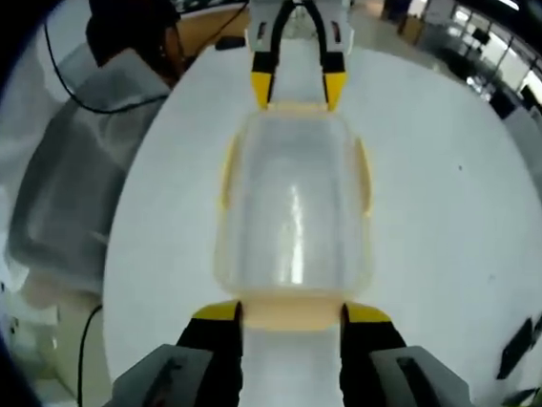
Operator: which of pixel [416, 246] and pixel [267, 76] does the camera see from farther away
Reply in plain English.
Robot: Of pixel [416, 246] and pixel [267, 76], the one sitting further away is pixel [416, 246].
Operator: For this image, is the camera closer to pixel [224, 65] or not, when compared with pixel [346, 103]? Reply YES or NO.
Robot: NO
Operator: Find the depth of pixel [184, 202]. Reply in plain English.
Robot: From the viewpoint of this photo, pixel [184, 202] is 0.242 m away.
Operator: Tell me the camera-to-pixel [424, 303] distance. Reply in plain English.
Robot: The camera is separated from pixel [424, 303] by 0.166 m.
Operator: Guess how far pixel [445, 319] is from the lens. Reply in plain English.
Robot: The depth of pixel [445, 319] is 0.150 m.
